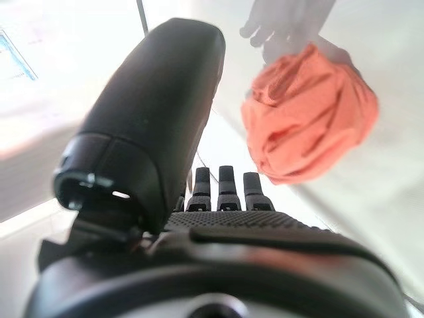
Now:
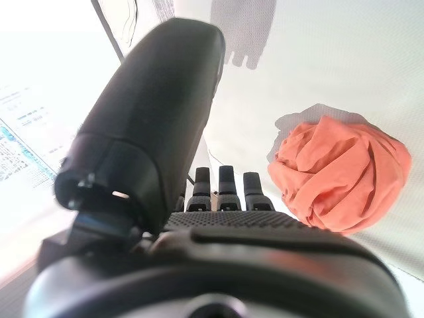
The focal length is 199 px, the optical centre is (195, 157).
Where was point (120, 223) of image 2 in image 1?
on the gripper
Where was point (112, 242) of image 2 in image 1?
on the gripper
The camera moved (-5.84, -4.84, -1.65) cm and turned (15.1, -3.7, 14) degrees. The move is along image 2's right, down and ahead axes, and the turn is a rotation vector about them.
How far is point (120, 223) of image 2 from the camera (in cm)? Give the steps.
Match in image 1: it moves with the camera, so can't triangulate
Depth ≈ 5.4 cm
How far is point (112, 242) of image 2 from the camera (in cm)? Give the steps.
Match in image 1: it moves with the camera, so can't triangulate
Depth ≈ 5.4 cm
